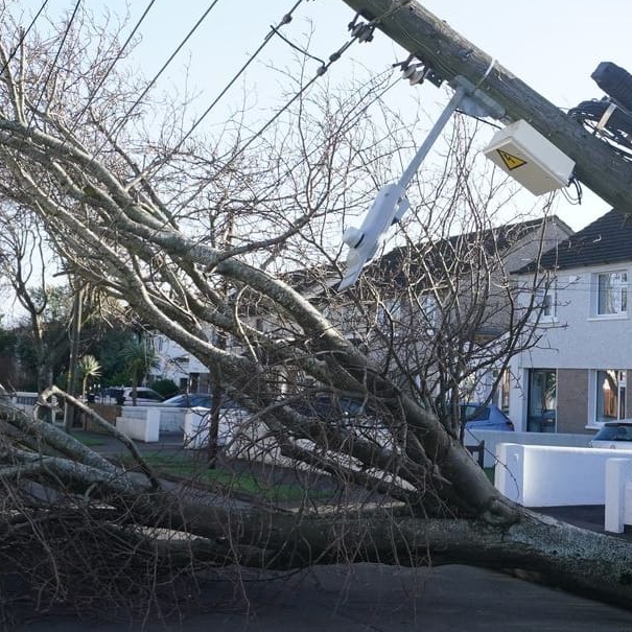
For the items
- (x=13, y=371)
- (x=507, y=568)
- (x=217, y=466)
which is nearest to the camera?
(x=217, y=466)

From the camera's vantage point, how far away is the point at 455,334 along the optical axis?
11502 millimetres

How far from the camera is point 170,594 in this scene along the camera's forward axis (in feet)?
37.5

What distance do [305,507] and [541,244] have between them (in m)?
3.40

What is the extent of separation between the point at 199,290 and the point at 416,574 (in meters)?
3.13

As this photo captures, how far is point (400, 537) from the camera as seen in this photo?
1135 centimetres

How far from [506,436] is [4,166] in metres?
20.6

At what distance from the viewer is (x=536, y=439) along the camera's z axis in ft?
101

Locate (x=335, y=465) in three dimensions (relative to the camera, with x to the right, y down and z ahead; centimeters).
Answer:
(16, 115, 1069)

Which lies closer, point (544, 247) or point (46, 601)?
point (46, 601)

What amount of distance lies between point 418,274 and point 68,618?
4.12m

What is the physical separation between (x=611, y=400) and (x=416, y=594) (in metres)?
23.2

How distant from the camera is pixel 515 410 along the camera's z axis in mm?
38442

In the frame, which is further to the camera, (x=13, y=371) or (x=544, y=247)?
(x=13, y=371)

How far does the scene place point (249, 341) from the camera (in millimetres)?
10801

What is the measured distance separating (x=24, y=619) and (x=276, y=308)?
310 centimetres

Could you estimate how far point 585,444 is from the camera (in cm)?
3018

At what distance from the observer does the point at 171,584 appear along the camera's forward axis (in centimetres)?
1111

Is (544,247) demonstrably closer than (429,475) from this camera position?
No

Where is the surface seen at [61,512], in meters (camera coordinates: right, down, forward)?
(-1.96, 1.49, 10.75)

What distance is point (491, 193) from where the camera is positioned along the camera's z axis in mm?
12663

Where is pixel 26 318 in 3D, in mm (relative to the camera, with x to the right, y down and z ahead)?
(-9977, 21, 47529)

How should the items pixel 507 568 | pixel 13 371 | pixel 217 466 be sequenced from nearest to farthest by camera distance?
pixel 217 466
pixel 507 568
pixel 13 371
